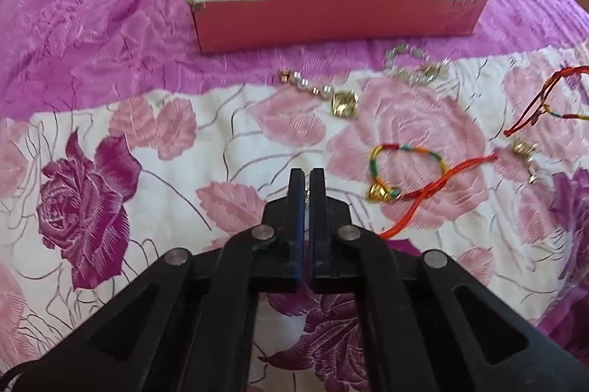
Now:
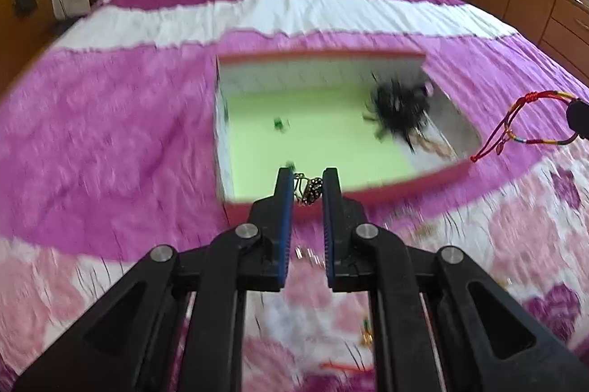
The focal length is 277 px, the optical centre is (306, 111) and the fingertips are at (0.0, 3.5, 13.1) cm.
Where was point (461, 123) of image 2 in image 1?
out of view
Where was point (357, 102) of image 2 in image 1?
out of view
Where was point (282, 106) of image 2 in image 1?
out of view
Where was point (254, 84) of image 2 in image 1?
out of view
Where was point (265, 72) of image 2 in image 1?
out of view
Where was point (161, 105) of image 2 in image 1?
out of view
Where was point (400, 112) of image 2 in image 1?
out of view
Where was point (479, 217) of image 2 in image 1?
[491, 71]
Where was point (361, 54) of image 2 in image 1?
out of view
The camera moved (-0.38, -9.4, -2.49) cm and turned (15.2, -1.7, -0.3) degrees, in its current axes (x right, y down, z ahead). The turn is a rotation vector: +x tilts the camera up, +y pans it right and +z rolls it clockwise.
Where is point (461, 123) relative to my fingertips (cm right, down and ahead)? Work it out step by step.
In image 1: out of view, so can't triangulate
Depth ≈ 30.5 cm
Right of the camera ≈ 19.3 cm
Down from the camera ≈ 1.5 cm
Offset = (right, down, depth) − fingertips = (19.3, 1.5, 30.5) − (0.0, 3.5, 13.1) = (19.3, -2.0, 17.4) cm
Between the fingers? no
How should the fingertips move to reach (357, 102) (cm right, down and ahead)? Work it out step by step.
In image 1: out of view, so can't triangulate
Depth ≈ 37.0 cm
Right of the camera = (x − centre x) × depth / focal length = (357 − 306) × 37.0 / 277 = 6.8 cm
Down from the camera = (y − centre y) × depth / focal length = (102 − 111) × 37.0 / 277 = -1.2 cm
Offset = (right, down, depth) − fingertips = (6.8, -1.2, 37.0) − (0.0, 3.5, 13.1) = (6.8, -4.7, 23.9) cm
Between the fingers? no
